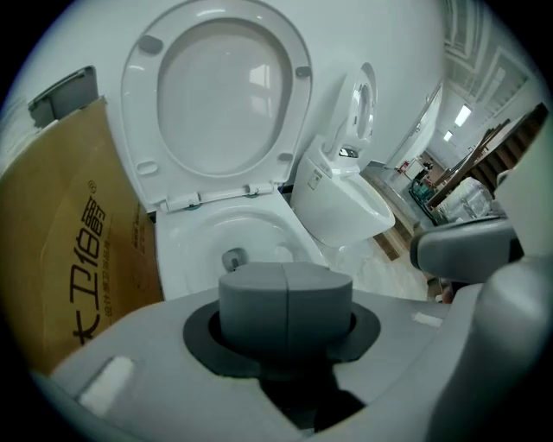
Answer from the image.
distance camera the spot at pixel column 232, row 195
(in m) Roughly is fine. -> roughly 0.33 meters
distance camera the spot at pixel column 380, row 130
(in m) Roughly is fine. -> roughly 0.98 meters
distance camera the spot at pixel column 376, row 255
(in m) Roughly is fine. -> roughly 0.94 meters
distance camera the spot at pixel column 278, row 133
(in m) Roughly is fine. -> roughly 0.26 meters
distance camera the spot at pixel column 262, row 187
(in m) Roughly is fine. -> roughly 0.35 meters
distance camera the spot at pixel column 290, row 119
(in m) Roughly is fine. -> roughly 0.24 meters
